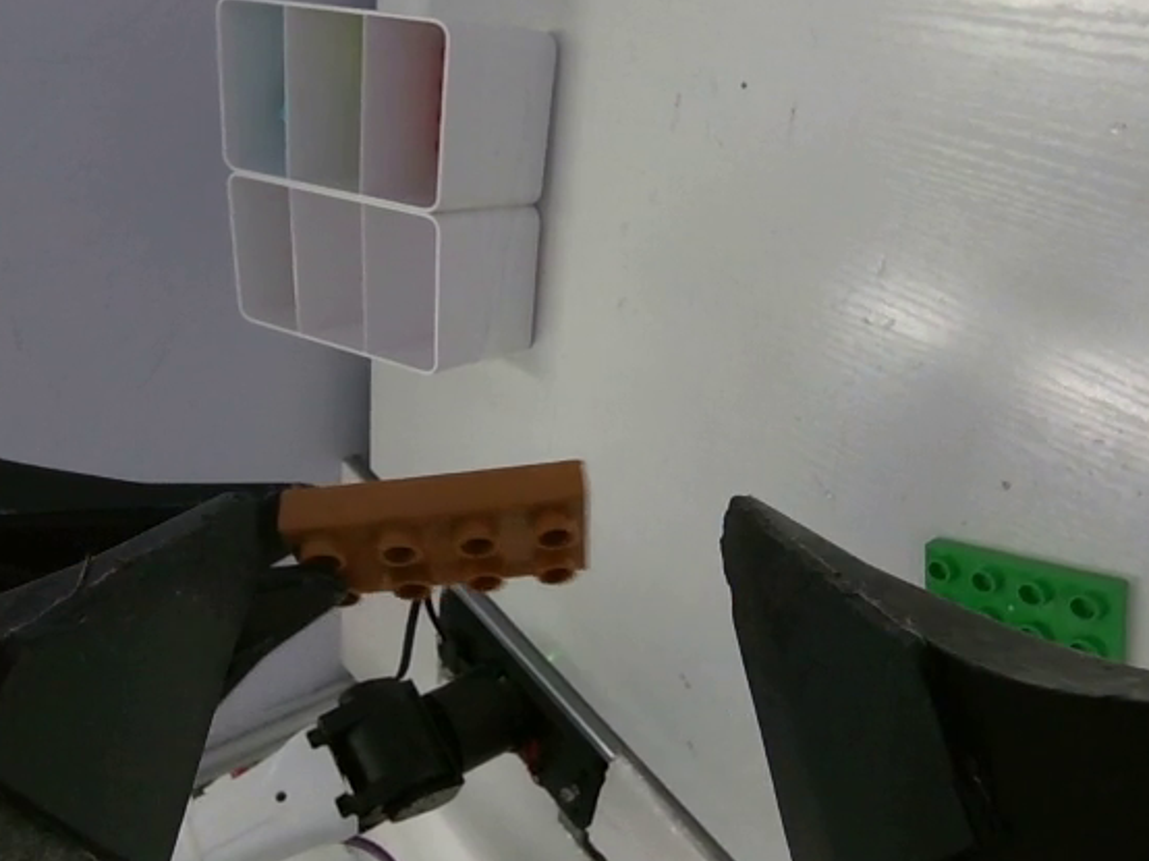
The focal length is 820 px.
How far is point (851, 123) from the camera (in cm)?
30.6
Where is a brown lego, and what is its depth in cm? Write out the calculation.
Location: (480, 530)
Opposite edges: (300, 550), (584, 520)
Apparent size = √((584 - 300)² + (550 - 520)²) = 286 px
Physical size ≈ 5.7 cm
Depth = focal length × physical size / apparent size = 820 × 5.7 / 286 = 16.3 cm
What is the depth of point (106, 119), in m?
0.558
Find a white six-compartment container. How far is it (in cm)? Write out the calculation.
Location: (386, 133)
Opposite edges: (359, 352), (388, 15)
Apparent size = √((388 - 359)² + (352 - 15)²) = 338 px
Physical size ≈ 19.1 cm
Depth = focal length × physical size / apparent size = 820 × 19.1 / 338 = 46.3 cm
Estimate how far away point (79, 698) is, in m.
0.092
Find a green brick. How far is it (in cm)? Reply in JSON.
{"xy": [1069, 606], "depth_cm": 26.9}
